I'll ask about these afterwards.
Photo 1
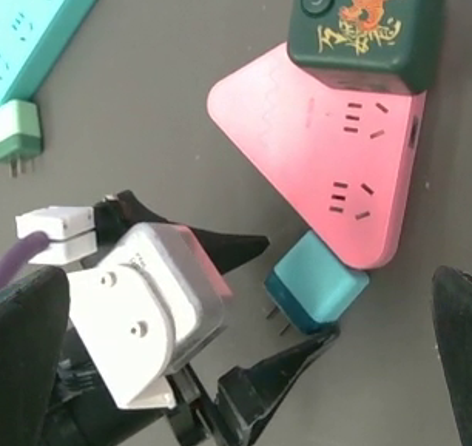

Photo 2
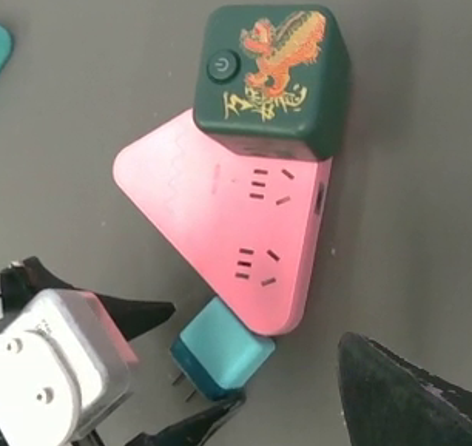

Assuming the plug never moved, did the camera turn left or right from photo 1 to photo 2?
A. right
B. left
A. right
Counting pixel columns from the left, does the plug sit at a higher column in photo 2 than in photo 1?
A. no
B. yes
A. no
